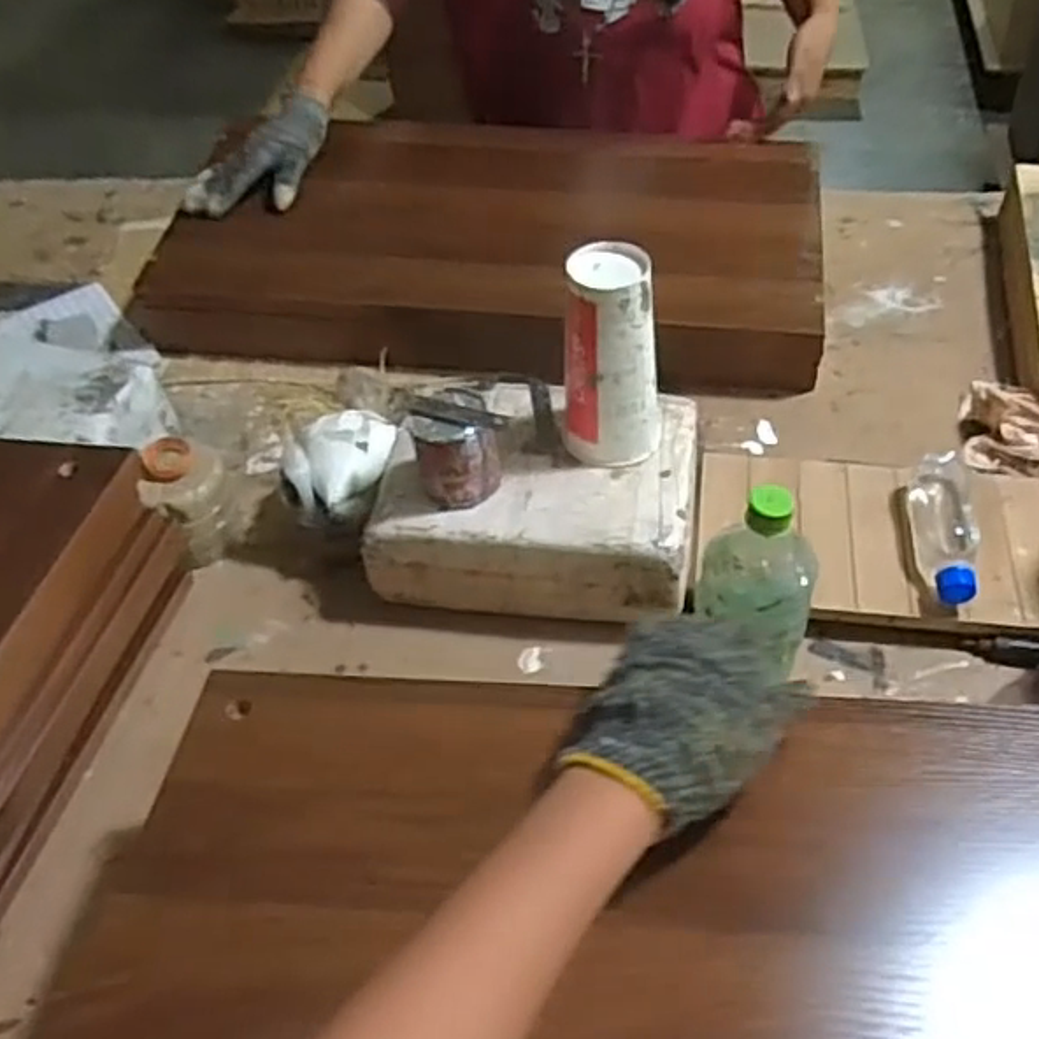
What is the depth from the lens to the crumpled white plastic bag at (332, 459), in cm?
85.6
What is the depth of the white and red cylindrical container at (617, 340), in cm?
78.5
